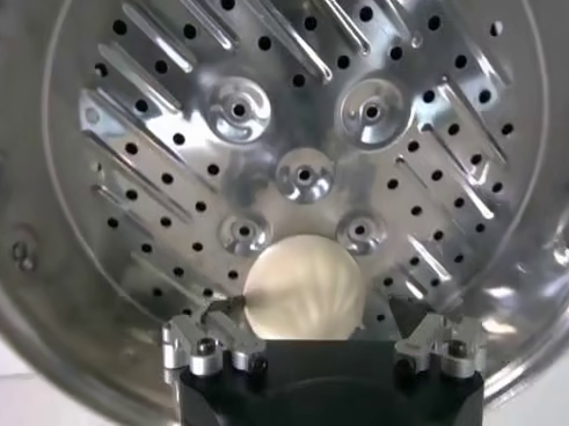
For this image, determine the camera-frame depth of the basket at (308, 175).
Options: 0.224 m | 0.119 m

0.224 m

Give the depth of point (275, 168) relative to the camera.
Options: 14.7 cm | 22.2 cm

22.2 cm

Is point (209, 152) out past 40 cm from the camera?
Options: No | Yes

No

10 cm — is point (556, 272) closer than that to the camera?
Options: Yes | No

No

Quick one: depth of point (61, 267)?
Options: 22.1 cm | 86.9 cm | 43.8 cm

22.1 cm

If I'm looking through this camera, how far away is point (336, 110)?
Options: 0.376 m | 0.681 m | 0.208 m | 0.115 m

0.208 m

